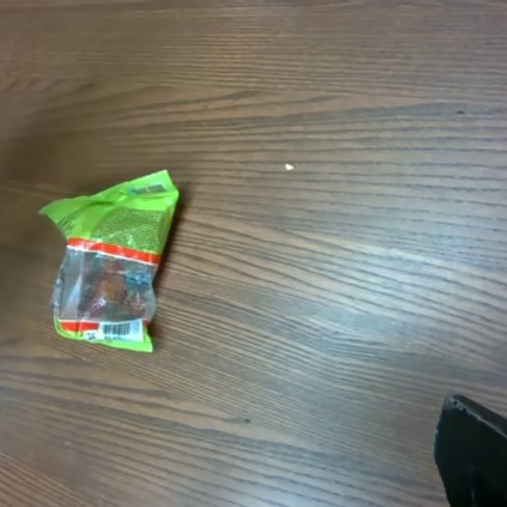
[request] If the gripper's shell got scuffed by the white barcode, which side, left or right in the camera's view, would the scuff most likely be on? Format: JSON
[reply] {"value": "left"}
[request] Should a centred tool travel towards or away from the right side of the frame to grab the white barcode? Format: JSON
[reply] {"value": "away from"}
